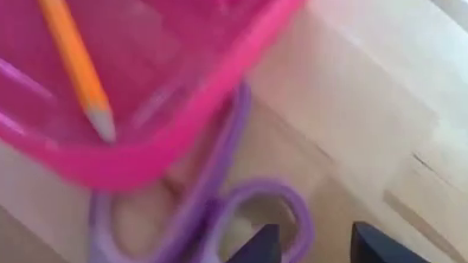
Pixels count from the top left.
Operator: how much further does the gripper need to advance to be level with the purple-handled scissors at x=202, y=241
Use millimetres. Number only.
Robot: 15
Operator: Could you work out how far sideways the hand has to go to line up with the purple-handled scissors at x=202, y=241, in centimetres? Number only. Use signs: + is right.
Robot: -3.5
